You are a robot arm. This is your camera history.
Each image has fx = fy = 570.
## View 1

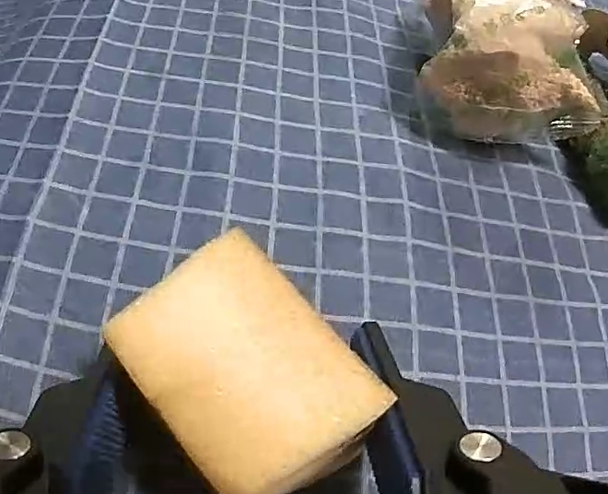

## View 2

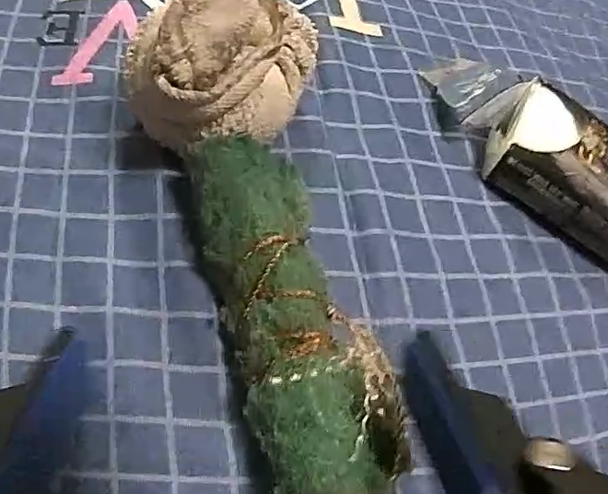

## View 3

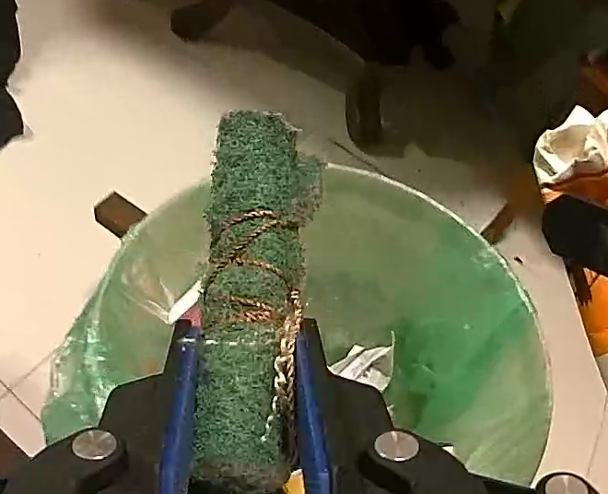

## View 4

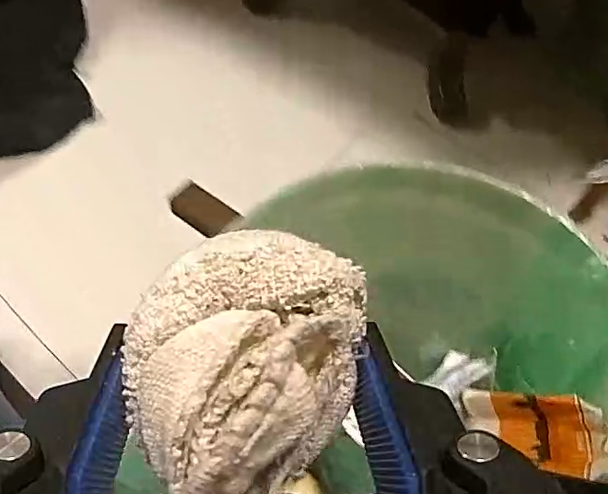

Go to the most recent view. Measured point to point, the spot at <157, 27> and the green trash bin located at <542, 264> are 106.2cm apart.
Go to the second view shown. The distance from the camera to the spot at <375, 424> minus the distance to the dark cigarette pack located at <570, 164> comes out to -5.5cm.
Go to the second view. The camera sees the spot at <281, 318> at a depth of 11.6cm.
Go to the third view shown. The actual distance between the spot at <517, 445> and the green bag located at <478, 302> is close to 9.3cm.
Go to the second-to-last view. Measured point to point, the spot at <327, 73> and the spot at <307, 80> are 7.2cm apart.
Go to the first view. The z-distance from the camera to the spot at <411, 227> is 15.8cm.
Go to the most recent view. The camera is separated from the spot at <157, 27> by 112.8cm.
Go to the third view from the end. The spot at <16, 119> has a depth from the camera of 14.3cm.
